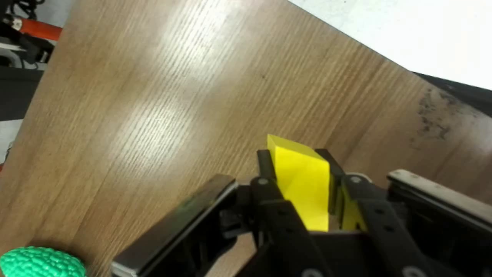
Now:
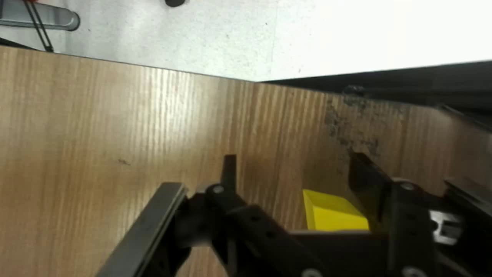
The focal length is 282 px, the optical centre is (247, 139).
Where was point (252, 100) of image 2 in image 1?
[375, 68]
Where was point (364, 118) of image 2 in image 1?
[447, 110]
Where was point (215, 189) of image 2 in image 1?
on the gripper
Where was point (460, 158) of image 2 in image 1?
out of view
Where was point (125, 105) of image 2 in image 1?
[283, 36]
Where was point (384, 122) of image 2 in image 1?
[460, 118]
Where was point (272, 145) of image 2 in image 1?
[375, 105]
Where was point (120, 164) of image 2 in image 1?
[262, 78]
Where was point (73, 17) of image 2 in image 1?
out of view
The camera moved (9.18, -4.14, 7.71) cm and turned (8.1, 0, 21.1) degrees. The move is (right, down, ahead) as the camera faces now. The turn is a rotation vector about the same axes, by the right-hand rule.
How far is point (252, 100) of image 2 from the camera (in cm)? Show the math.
Same point in image 1: (375, 68)
Lens distortion: small
Corrected for the turn = (375, 68) rotated by (-8.1, 0, -21.1) degrees = (345, 69)
Disparity in x = 345 − 252 = 93 px
Pixels from centre = 345 − 247 = 98 px
Depth = (focal length × move right − pixels from centre × move ahead) / disparity = (282 × 9.18 − 98 × 7.71) / 93 = (2588.76 − 755.58) / 93 = 1833.18 / 93 = 19.7 cm
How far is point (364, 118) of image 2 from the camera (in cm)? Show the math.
Same point in image 1: (447, 110)
Lens distortion: small
Corrected for the turn = (447, 110) rotated by (-8.1, 0, -21.1) degrees = (426, 81)
Disparity in x = 426 − 364 = 62 px
Pixels from centre = 426 − 247 = 179 px
Depth = (focal length × move right − pixels from centre × move ahead) / disparity = (282 × 9.18 − 179 × 7.71) / 62 = (2588.76 − 1380.09) / 62 = 1208.67 / 62 = 19.5 cm
